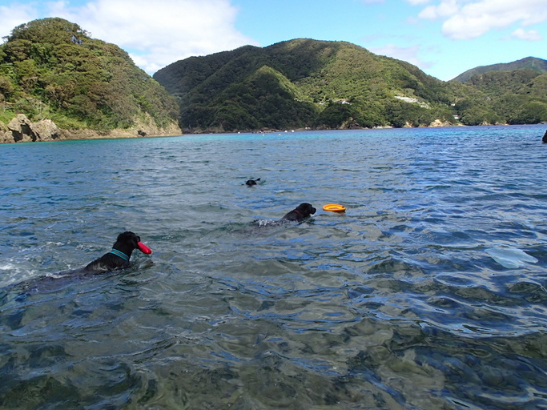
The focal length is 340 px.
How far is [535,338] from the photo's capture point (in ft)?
11.8

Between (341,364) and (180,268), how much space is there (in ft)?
11.6

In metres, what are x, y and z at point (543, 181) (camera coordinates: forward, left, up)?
(12.91, -9.75, 0.84)

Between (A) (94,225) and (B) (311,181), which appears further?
(B) (311,181)

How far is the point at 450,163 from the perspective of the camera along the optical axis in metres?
20.1

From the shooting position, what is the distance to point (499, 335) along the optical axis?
3684 millimetres

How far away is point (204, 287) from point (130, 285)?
1254 mm

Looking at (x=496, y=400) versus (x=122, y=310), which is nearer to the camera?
(x=496, y=400)

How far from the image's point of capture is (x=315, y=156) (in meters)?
28.6

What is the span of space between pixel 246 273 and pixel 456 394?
11.5 feet

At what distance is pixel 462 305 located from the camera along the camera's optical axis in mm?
4347

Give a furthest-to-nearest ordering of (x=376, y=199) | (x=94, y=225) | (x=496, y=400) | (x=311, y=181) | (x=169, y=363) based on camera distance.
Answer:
(x=311, y=181) > (x=376, y=199) > (x=94, y=225) > (x=169, y=363) > (x=496, y=400)

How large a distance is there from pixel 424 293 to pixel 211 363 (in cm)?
302

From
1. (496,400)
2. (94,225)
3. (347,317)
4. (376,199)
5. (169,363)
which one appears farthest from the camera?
(376,199)

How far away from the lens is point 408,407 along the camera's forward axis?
8.98 feet

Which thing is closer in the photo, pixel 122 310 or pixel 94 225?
pixel 122 310

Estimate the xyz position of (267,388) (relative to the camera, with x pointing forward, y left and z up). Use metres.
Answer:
(2.98, 0.05, -1.62)

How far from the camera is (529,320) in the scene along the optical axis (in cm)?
395

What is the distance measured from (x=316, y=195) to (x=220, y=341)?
8860 mm

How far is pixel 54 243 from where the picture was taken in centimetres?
757

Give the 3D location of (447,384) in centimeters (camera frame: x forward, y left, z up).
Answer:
(300, -151, -157)

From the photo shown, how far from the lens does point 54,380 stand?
3105mm

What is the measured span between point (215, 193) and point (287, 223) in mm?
5369
